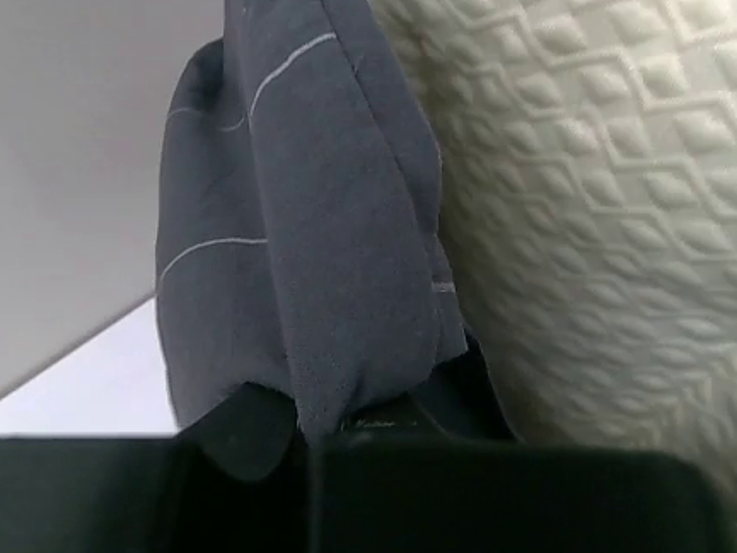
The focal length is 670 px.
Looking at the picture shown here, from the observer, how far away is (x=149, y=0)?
17.64 inches

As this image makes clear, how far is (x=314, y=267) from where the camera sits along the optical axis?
0.351ft

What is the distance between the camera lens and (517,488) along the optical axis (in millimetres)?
33

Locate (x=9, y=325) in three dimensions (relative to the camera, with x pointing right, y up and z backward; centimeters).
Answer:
(-32.0, -4.3, -59.2)

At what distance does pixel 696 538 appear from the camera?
0.104 ft

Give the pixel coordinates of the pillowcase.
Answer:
(295, 232)

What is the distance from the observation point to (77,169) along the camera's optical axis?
514mm

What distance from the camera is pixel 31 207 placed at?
1.691 ft

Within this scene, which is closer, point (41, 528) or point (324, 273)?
point (41, 528)

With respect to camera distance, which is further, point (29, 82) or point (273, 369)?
point (29, 82)

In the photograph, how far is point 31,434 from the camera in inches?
24.31

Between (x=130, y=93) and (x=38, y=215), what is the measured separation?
0.415 feet

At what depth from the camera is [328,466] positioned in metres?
0.035

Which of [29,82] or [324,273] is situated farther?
[29,82]

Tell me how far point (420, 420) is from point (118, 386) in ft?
1.947

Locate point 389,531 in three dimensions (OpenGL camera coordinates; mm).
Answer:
(1, -12, -32)

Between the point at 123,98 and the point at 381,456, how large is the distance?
512mm

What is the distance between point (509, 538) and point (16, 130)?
0.513m

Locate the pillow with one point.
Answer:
(637,145)
